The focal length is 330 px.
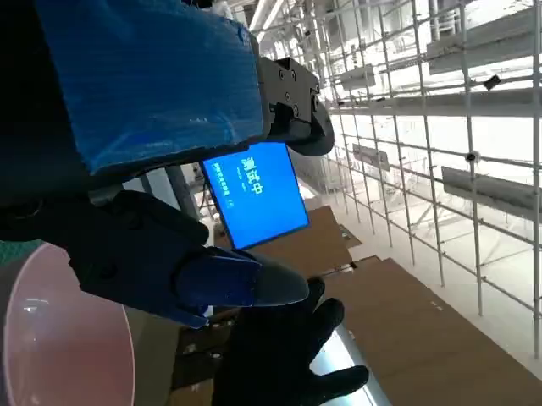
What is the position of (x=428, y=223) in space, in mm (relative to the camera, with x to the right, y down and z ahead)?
(1952, 231, 4081)

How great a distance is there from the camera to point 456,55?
2.917 m

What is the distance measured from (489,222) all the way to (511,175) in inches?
24.58

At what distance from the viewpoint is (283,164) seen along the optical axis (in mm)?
1445

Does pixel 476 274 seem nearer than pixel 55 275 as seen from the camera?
No

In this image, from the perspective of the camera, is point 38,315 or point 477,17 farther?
point 477,17

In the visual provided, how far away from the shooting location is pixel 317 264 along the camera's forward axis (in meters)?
3.809

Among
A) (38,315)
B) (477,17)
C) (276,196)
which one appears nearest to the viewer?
(38,315)

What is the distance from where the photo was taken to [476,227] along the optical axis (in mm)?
3382

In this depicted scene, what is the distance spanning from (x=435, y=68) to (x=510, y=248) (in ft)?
6.165

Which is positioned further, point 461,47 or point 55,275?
point 461,47

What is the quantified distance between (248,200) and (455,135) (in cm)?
281.3

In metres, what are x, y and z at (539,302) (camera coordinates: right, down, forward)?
(2.219, 0.804, 2.712)

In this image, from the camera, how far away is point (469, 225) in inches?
140.96

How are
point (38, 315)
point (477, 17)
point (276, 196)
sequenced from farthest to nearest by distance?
point (477, 17)
point (276, 196)
point (38, 315)

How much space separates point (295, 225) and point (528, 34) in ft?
7.305

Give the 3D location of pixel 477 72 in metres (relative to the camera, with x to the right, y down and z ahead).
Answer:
(1.786, -1.146, 2.832)

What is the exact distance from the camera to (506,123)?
8.982 feet

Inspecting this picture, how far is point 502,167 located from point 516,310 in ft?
4.202

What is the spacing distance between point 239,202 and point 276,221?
191 millimetres

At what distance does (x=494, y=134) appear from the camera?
289.3 centimetres

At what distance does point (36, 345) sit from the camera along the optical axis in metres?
0.294

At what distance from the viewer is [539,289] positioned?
2749mm
